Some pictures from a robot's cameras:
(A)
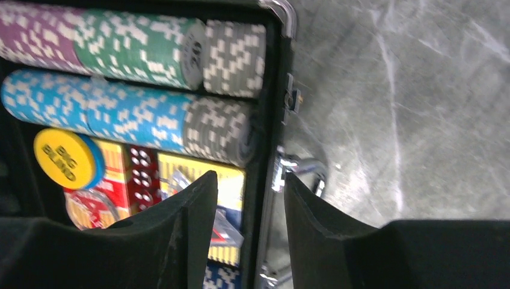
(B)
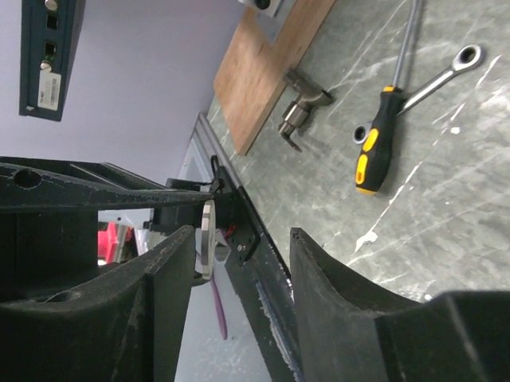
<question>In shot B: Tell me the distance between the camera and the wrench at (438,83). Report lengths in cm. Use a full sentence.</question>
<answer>The camera sees the wrench at (438,83) at a depth of 30 cm.</answer>
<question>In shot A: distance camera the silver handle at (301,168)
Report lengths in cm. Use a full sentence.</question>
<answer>In camera coordinates, the silver handle at (301,168) has a depth of 17 cm.</answer>
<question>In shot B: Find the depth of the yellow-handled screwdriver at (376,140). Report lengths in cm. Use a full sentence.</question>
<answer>The yellow-handled screwdriver at (376,140) sits 32 cm from the camera.</answer>
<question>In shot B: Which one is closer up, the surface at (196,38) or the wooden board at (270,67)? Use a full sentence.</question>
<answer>Of the two, the surface at (196,38) and the wooden board at (270,67), the one nearest the camera is the wooden board at (270,67).</answer>
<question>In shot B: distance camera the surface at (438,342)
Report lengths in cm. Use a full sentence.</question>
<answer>The surface at (438,342) lies at roughly 4 cm from the camera.</answer>
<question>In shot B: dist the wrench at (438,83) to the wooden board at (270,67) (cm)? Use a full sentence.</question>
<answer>Measured in 3D, the distance from the wrench at (438,83) to the wooden board at (270,67) is 29 cm.</answer>
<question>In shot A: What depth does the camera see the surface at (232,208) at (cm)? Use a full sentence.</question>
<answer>Measured from the camera, the surface at (232,208) is 19 cm away.</answer>
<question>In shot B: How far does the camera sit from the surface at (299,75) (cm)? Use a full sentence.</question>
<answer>The surface at (299,75) lies at roughly 47 cm from the camera.</answer>
